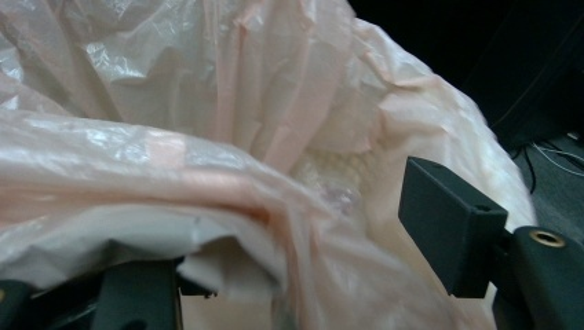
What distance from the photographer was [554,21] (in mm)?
1091

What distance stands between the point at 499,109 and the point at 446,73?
0.288 m

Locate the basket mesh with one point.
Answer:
(331, 171)

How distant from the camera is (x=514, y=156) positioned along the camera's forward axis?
1.626m

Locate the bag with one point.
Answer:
[276,103]

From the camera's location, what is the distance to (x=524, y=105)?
126.5 cm

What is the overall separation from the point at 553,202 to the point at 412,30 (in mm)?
1056

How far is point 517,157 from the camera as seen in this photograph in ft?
5.324

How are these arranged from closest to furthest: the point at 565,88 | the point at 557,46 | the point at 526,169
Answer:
the point at 557,46 < the point at 565,88 < the point at 526,169

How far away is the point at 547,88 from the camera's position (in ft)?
4.012

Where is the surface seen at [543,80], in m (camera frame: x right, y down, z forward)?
(1.003, -0.336, 1.183)

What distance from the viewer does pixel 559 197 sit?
144.3 centimetres

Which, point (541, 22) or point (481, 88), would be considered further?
point (481, 88)

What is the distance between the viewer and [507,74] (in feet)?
4.129

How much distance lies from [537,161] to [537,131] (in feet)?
0.593

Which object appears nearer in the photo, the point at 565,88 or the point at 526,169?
the point at 565,88

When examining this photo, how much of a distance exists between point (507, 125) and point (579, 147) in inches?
30.86

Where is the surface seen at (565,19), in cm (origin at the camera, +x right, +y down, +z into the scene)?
(97.5, -51.6, 106.3)

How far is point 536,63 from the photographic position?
116.6cm
